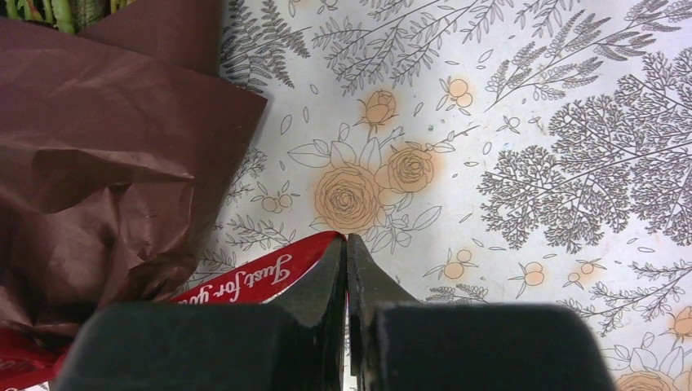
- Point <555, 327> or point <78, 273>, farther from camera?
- point <78, 273>
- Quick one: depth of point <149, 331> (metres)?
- about 0.03 metres
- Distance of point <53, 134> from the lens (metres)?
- about 0.14 metres
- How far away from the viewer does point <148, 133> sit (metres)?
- about 0.16 metres
